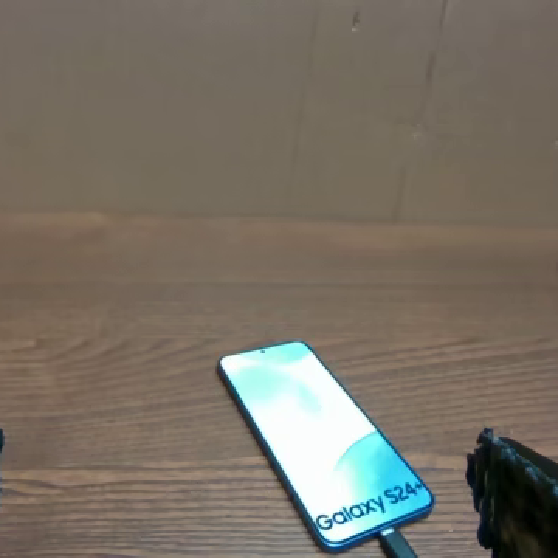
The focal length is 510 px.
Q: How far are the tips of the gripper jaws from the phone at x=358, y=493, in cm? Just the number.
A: 21.3
